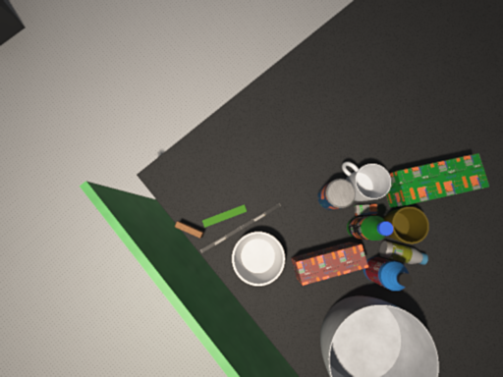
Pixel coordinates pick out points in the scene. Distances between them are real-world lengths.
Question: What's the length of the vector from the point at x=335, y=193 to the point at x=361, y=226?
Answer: About 10.0 centimetres.

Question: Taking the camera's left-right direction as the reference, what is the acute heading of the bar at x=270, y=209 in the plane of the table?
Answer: About 31°.

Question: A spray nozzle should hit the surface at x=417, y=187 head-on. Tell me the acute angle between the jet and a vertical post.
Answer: About 0°.

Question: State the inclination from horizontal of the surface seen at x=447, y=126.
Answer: About 0°.

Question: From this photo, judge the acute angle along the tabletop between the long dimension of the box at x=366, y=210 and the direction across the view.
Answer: About 3°.

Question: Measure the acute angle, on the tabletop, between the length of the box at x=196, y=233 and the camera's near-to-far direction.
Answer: About 64°.

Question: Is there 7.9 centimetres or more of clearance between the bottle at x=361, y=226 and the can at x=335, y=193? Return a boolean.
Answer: False

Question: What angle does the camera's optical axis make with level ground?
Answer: About 83°.

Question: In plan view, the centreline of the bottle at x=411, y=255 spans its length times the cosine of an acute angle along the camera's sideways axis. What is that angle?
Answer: About 14°.

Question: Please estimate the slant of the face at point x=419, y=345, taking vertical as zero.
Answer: About 4°.

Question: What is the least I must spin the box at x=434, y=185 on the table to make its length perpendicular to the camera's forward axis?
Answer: About 12°.

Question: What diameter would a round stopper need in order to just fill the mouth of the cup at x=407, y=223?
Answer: About 8.6 centimetres.

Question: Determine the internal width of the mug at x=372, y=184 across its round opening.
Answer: About 8.7 centimetres.

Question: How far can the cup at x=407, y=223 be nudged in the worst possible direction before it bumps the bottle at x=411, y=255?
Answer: About 0.9 centimetres.

